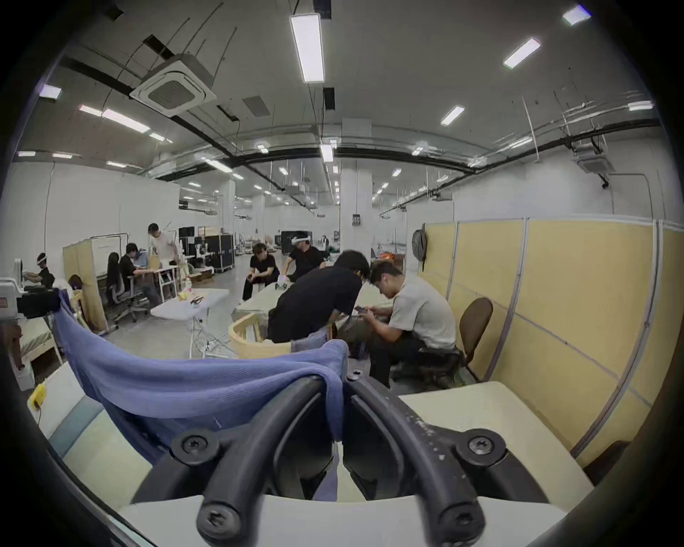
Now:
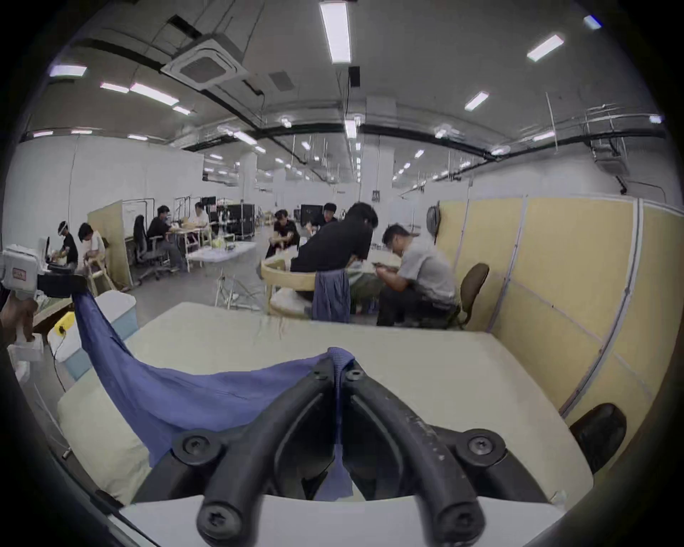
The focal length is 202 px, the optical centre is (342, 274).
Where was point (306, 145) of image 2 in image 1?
[284, 170]
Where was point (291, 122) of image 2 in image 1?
[267, 148]
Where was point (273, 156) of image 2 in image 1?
[252, 182]
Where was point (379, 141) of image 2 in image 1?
[356, 163]
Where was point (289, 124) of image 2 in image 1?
[265, 150]
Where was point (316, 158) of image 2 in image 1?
[294, 184]
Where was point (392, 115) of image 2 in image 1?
[368, 137]
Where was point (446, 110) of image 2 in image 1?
[422, 127]
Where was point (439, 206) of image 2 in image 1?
[425, 229]
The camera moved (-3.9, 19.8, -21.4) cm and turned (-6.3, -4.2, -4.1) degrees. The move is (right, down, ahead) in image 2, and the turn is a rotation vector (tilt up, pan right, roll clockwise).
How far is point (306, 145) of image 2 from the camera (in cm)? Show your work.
In image 1: (284, 170)
Lens distortion: too large to triangulate
Depth ~ 676.5 cm
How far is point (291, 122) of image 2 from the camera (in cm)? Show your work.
In image 1: (267, 148)
Lens distortion: too large to triangulate
Depth ~ 532.6 cm
